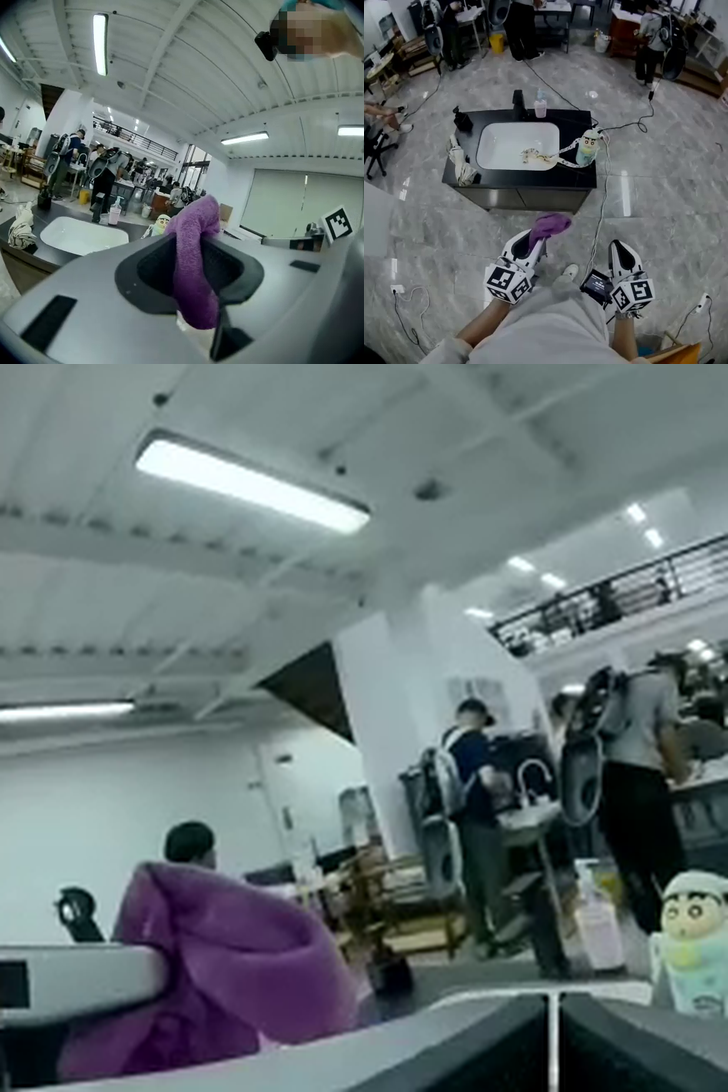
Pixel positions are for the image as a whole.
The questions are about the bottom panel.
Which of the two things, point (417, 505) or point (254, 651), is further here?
point (254, 651)

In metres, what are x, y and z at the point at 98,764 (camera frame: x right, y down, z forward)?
(-2.610, 0.327, 5.051)

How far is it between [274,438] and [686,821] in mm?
2956

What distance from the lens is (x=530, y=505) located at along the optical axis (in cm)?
299.8

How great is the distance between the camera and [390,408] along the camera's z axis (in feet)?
7.322

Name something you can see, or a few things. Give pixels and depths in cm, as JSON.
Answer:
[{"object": "purple cloth", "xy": [204, 967], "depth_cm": 21.7}]

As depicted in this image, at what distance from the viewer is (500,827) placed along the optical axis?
9.612 feet

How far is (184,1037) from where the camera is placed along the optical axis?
216 millimetres

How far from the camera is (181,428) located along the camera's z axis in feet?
7.035

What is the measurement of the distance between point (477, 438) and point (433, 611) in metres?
1.727

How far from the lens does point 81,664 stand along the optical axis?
13.711 ft

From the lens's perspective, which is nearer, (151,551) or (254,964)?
(254,964)

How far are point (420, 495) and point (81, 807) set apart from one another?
14.015ft

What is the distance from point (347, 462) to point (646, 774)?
222.2 cm

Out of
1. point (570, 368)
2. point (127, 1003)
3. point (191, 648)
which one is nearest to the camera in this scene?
point (127, 1003)

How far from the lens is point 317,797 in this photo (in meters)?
5.240

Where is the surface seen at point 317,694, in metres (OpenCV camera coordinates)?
(-0.459, -0.323, 5.145)

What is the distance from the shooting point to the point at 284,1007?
207 millimetres
